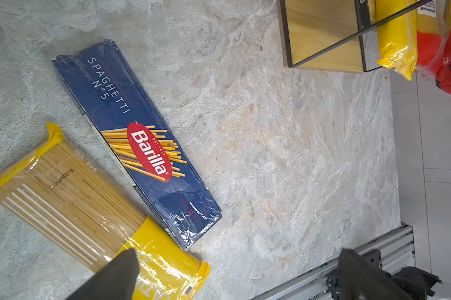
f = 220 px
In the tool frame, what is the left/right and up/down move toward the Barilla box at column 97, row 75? left: 6.7 in, up: 1.2 in
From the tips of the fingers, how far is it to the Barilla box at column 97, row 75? ~10.2 in
